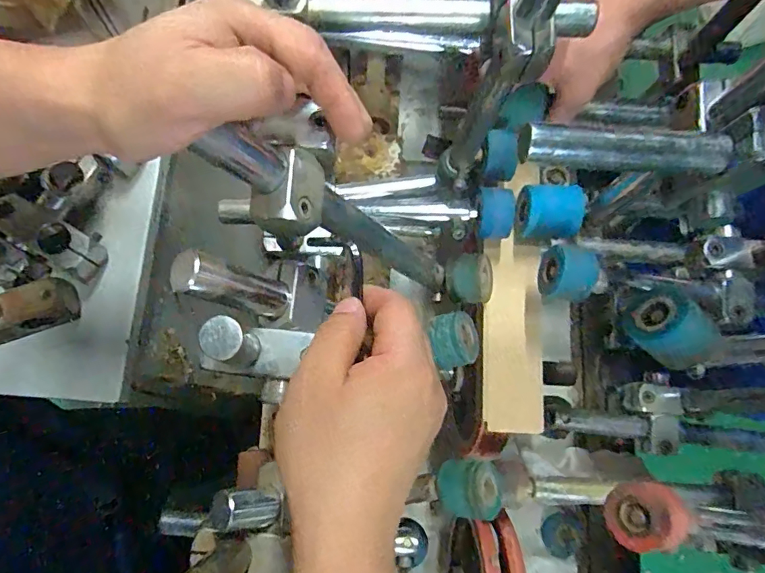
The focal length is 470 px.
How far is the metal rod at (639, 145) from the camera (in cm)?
27.9
